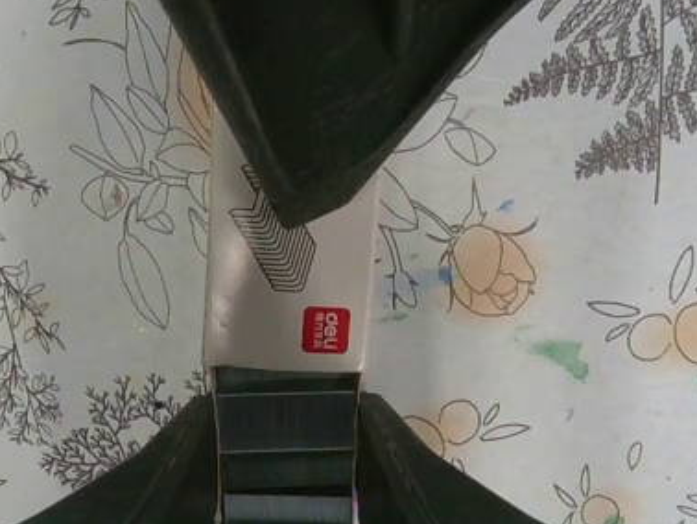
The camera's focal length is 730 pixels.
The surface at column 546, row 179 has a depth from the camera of six inches.
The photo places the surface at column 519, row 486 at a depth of six inches.
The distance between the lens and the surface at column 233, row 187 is five inches.
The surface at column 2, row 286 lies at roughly six inches from the camera.
